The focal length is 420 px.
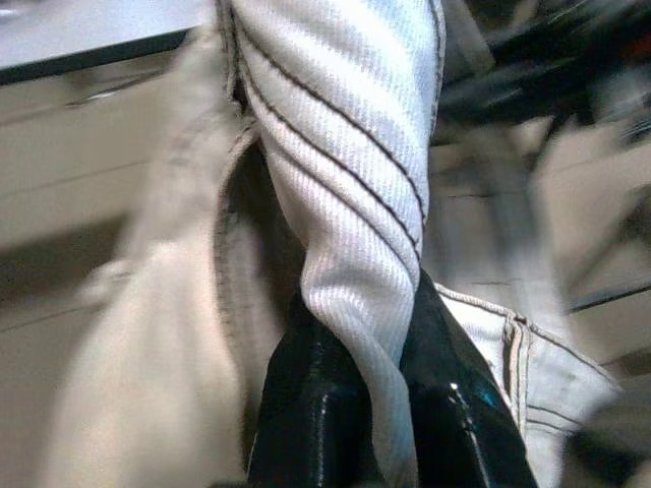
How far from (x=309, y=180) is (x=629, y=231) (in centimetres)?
102.6

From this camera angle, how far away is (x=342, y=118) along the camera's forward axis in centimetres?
5.9

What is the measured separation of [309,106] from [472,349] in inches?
1.76

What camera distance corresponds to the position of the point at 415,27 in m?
0.063

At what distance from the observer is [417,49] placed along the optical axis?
0.063m

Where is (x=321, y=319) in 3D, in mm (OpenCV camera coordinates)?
(-1, 11, 60)

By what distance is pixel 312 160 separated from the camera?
60 millimetres

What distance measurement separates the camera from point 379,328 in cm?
6.0

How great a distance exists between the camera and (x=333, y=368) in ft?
0.187

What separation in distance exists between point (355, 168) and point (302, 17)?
0.024m

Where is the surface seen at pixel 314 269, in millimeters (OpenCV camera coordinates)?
(-2, 3, 61)

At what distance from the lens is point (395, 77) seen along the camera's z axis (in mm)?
60

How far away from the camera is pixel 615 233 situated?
0.862 meters

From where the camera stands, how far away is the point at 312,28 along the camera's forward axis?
60 mm

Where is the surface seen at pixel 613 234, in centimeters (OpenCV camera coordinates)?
(60.1, -2.8, 85.9)
